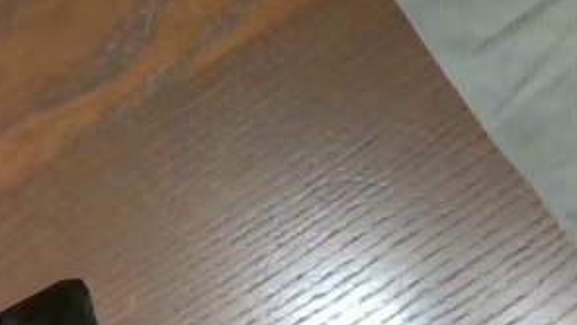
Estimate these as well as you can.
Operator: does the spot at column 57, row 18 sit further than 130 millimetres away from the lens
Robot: yes
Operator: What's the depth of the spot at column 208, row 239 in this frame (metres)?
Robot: 0.233 metres from the camera.
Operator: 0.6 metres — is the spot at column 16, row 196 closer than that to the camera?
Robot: yes
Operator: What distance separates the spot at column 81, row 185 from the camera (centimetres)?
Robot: The depth is 23.5 centimetres.
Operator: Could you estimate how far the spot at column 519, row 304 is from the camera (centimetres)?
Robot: 22.1 centimetres or so.
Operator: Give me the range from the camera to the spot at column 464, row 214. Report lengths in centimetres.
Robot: It's about 21.6 centimetres away.
